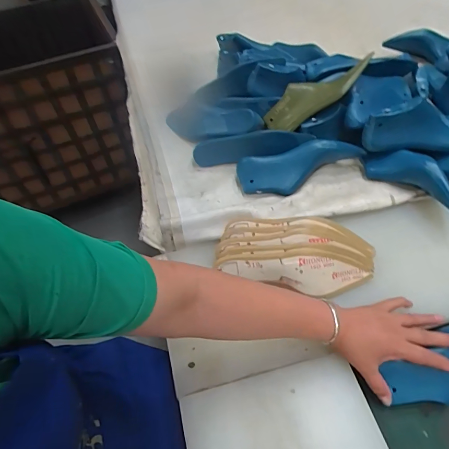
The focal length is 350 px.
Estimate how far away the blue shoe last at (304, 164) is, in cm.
69.8
